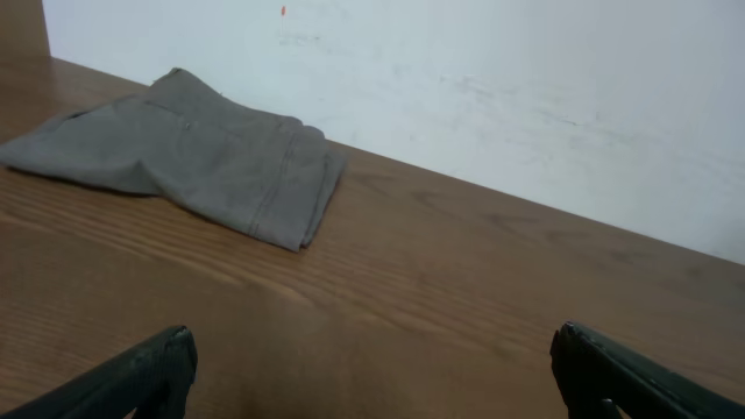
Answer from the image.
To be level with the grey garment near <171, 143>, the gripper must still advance 0.319 m.
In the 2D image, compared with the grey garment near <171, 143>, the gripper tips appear lower.
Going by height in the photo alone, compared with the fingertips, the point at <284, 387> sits lower.
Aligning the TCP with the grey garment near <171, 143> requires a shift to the left.
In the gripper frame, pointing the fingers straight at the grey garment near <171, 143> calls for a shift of 0.217 m to the left and 0.040 m down.
